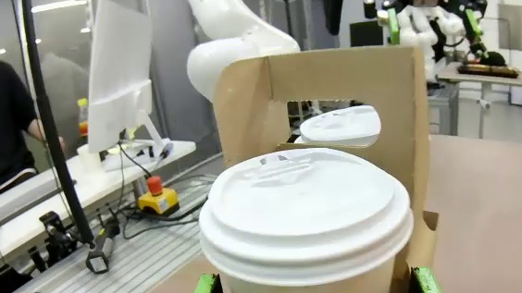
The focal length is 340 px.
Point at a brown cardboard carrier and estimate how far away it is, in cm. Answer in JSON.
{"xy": [383, 78], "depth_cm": 16.4}
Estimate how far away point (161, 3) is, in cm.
303.9
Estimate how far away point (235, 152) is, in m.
0.20
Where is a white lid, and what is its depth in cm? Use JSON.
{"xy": [313, 216], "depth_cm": 10.8}
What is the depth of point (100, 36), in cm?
62.6
